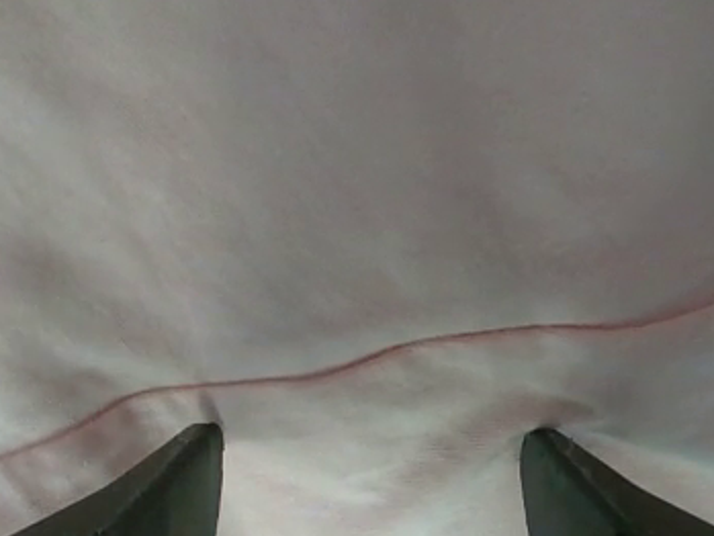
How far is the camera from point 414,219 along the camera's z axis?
120 millimetres

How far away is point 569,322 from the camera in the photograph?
129mm

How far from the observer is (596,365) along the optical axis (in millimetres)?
132

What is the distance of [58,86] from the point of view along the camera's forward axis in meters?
0.11

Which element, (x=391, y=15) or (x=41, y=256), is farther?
(x=41, y=256)

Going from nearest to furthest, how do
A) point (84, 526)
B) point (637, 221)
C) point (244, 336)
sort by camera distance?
point (84, 526)
point (637, 221)
point (244, 336)

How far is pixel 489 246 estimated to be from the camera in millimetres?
122

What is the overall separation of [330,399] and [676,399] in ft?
0.20

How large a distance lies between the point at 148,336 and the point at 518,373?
0.211 feet

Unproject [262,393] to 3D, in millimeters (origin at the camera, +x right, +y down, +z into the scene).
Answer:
(-17, 23, 144)

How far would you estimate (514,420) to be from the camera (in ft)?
0.46

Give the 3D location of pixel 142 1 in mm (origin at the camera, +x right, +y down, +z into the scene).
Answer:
(-27, -34, 106)

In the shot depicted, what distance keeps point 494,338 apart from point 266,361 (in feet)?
0.13

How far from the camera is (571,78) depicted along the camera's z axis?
10.5 centimetres

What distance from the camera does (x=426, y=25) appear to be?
0.340 feet

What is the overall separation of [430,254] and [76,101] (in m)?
0.06

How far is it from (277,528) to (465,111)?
10.0cm

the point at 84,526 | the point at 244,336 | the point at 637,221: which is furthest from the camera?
the point at 244,336

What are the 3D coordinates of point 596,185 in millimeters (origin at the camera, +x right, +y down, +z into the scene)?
(34, -12, 114)

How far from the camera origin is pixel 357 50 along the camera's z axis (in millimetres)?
106

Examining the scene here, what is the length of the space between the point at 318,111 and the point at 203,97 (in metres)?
0.02

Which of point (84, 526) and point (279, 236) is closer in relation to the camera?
point (84, 526)

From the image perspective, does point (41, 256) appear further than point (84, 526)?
Yes
